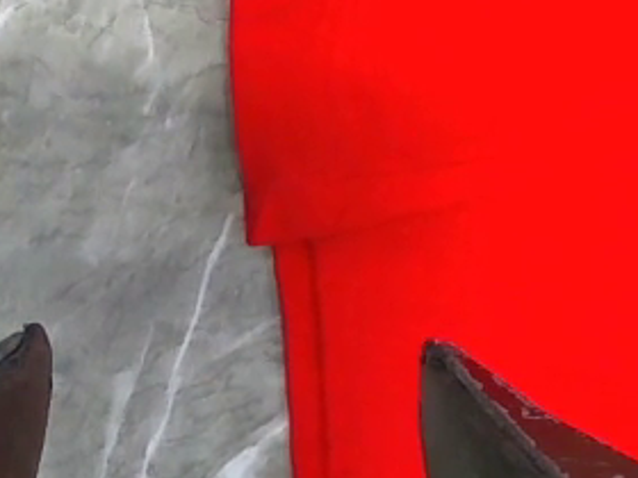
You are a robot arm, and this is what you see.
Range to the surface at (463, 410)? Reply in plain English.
In camera coordinates, the surface at (463, 410) has a depth of 11.8 cm.
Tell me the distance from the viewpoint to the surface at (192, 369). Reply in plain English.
In this image, the depth of the surface at (192, 369) is roughly 24.1 cm.
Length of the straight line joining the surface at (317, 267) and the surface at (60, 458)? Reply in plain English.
distance from the surface at (317, 267) to the surface at (60, 458) is roughly 8.6 cm
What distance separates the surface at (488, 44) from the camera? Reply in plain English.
The range from the camera to the surface at (488, 44) is 25.6 cm.
